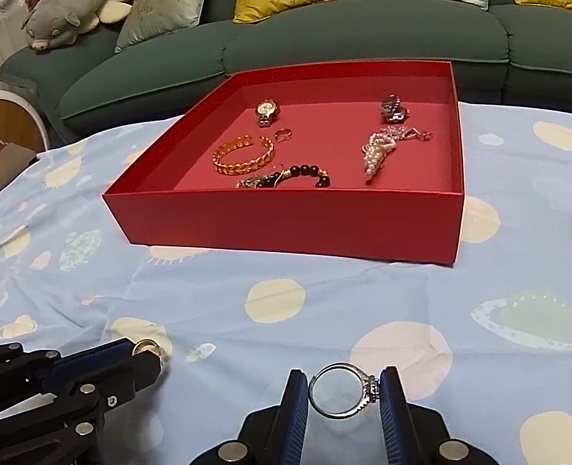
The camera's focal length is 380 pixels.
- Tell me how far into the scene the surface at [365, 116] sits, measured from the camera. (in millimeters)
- 363 millimeters
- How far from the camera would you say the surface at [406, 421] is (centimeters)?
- 8.3 centimeters
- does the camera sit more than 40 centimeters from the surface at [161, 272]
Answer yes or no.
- no
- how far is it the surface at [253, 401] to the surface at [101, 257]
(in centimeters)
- 19.2 centimeters
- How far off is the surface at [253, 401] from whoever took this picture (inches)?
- 6.5 inches
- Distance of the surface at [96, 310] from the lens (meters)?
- 0.239 meters
